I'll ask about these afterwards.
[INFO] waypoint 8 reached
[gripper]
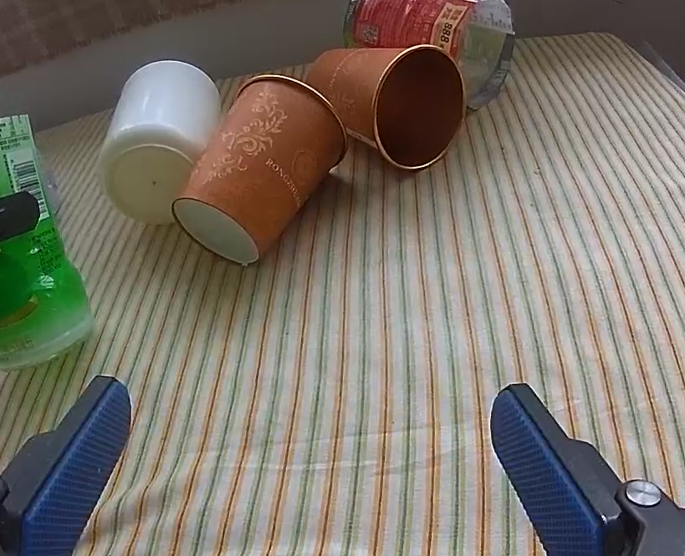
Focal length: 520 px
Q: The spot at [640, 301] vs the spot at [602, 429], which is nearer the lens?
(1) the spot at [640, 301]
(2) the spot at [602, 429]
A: 2
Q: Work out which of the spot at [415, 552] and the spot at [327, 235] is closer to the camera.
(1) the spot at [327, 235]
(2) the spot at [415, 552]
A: 2
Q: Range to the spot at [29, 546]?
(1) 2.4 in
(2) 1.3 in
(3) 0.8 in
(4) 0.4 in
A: 1
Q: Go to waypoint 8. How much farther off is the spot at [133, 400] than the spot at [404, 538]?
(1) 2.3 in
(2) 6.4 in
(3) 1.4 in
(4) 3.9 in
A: 1
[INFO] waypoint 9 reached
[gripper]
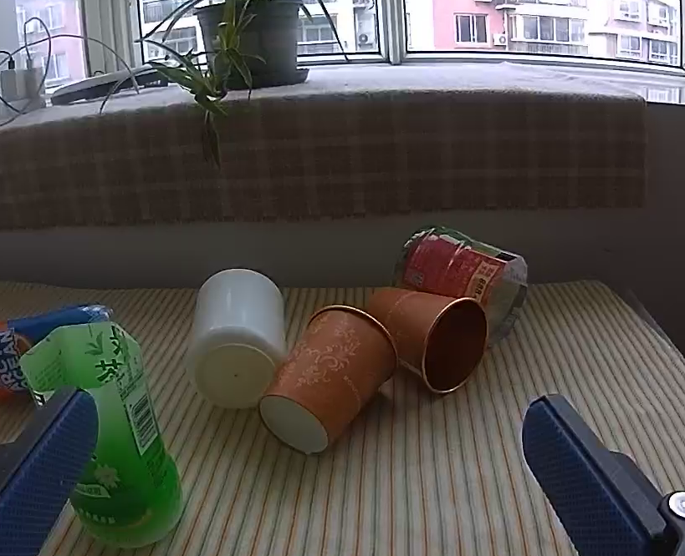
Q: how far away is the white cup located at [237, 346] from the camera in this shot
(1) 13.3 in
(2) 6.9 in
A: 1
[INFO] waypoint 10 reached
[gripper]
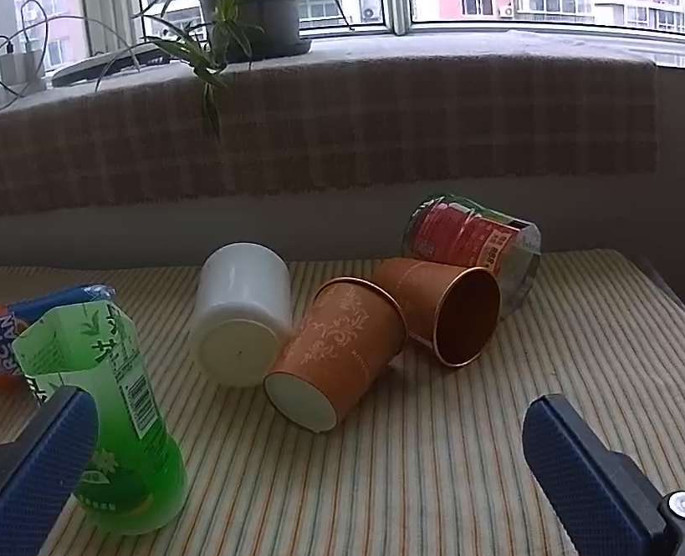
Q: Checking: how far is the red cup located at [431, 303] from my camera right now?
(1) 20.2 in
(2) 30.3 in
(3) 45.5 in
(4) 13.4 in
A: 4
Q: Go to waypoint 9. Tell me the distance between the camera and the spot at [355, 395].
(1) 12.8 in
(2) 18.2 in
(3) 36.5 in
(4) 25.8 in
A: 1
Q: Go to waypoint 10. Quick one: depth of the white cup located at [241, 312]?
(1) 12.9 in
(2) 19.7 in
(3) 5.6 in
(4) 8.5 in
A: 1
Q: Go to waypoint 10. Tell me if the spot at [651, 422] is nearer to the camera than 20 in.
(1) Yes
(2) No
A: 1
